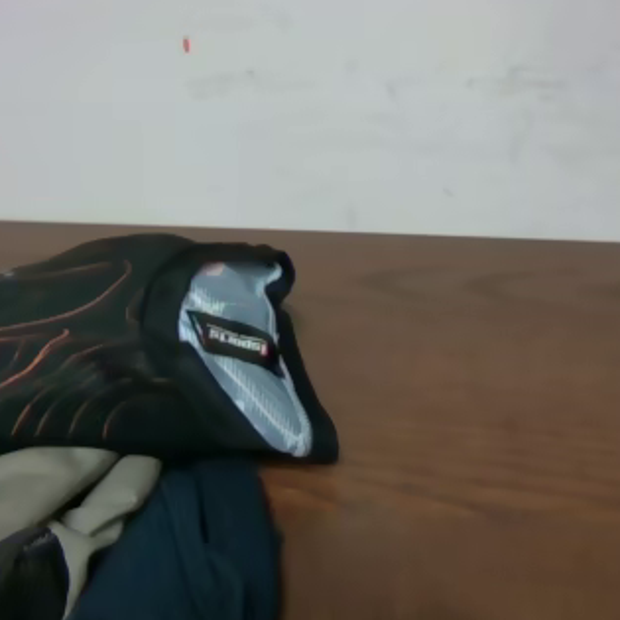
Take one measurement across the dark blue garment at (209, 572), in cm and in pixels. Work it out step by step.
Actual size ≈ 6.8 cm
Edges: (97, 572), (278, 572)
Size in pixels = 278 - 97 = 181 px
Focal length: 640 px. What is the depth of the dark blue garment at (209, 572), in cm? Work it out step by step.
Depth = focal length * actual size / size in pixels = 640 * 6.8 / 181 = 24.0 cm
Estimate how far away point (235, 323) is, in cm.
33.1
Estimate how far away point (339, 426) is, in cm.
37.4
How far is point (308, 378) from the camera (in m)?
0.375
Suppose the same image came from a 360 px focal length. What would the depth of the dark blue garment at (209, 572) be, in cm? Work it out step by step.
Depth = focal length * actual size / size in pixels = 360 * 6.8 / 181 = 13.5 cm
